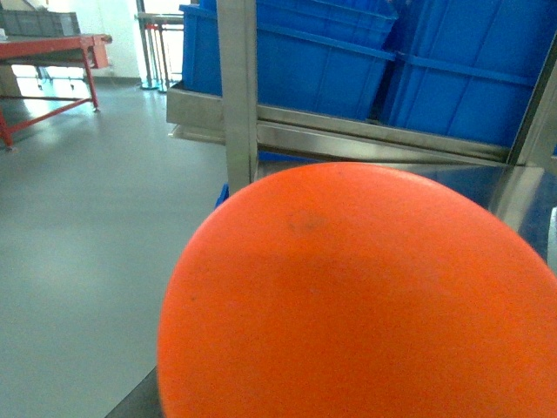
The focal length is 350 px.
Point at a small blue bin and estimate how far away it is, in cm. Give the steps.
Position in the image: (439, 97)
Endpoints: (451, 136), (464, 66)
Span in pixels = √((464 − 451)² + (136 − 66)²) = 71 px
Real span ≈ 15.1 cm
Depth = focal length × real span / span in pixels = 350 × 15.1 / 71 = 74.4 cm
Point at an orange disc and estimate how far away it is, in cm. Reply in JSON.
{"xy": [346, 289], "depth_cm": 6.5}
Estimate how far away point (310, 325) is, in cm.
6.3
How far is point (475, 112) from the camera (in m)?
0.780
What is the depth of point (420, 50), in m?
0.720
